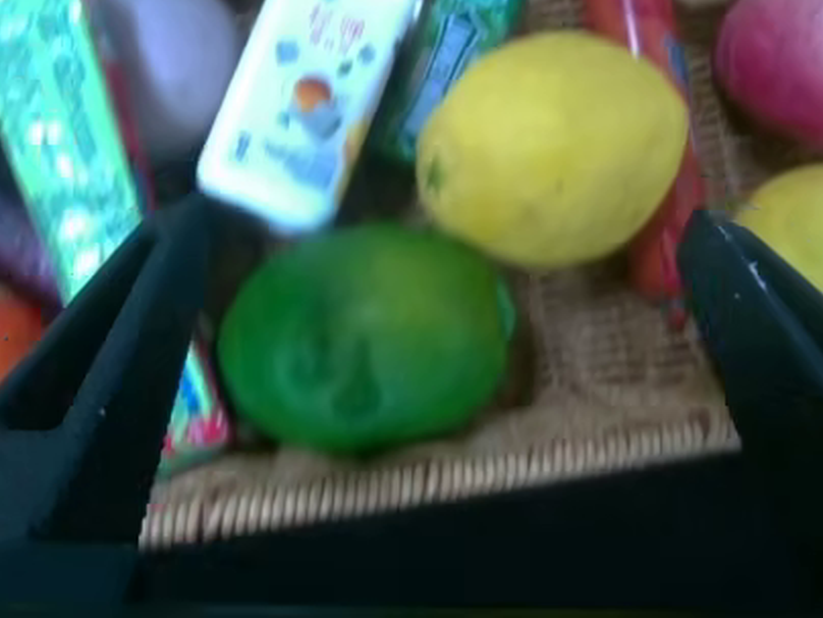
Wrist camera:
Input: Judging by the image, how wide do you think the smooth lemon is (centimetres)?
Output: Around 6.6 centimeters, I'd say.
